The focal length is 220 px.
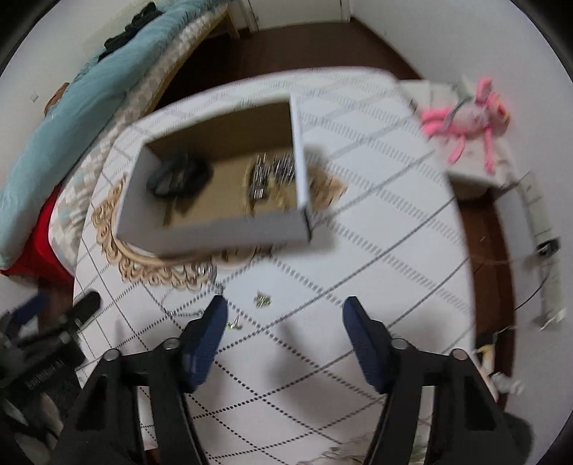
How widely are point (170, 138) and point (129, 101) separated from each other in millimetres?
458

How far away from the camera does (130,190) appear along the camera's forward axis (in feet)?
0.59

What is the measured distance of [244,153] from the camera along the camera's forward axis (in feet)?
0.78

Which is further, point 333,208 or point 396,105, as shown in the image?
point 396,105

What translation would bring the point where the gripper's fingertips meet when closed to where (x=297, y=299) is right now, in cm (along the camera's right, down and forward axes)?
(1.0, 1.2, 5.8)

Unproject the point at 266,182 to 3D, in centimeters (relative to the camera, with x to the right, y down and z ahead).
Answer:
(-1.9, -6.2, 21.9)

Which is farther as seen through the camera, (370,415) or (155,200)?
(155,200)

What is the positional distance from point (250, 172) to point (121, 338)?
265mm

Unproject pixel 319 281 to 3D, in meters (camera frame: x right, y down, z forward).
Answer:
(0.030, 0.033, 0.188)

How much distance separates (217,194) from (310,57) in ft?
4.30

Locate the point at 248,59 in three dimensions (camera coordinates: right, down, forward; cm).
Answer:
(-23.6, -120.0, 106.0)

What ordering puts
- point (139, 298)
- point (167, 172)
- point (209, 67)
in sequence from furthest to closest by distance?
point (209, 67) → point (139, 298) → point (167, 172)

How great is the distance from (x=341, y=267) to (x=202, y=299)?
136 mm

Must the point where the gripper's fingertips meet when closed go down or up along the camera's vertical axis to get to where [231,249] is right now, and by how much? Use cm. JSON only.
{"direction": "up", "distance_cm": 3.0}

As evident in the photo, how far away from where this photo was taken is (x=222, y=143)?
219 mm

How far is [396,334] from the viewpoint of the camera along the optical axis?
0.529 feet

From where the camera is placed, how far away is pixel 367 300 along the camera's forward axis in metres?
0.17

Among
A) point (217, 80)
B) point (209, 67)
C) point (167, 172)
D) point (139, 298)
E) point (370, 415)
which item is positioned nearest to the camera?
point (370, 415)

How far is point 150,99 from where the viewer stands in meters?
0.46

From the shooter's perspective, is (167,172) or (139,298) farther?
(139,298)

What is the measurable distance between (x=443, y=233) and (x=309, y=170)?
0.15 metres

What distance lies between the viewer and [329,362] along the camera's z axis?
16.6 centimetres

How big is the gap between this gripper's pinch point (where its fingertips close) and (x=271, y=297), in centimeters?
6.5

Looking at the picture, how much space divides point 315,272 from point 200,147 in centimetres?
18.3

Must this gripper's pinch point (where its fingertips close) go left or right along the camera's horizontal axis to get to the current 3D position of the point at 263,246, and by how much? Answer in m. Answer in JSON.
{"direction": "left", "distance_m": 0.021}

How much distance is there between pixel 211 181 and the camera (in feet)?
0.79

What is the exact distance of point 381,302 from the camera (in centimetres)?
17.2
